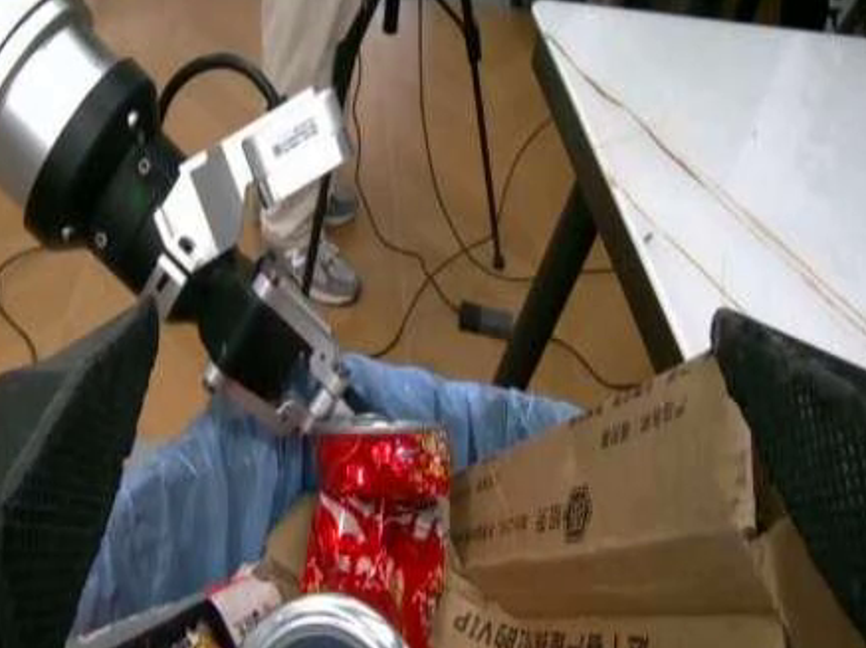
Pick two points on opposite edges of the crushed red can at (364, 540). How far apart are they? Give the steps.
Actual size ≈ 4.7 cm
Endpoints: (312, 534), (442, 549)
Apparent size = √((442 - 312)² + (549 - 534)²) = 131 px
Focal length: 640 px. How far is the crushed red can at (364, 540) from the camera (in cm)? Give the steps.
Depth = focal length · actual size / apparent size = 640 · 4.7 / 131 = 23.0 cm
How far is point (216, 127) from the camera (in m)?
1.90
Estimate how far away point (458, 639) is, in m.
0.22
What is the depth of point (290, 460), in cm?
27.5
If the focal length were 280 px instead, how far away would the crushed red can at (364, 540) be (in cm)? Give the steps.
Depth = focal length · actual size / apparent size = 280 · 4.7 / 131 = 10.0 cm
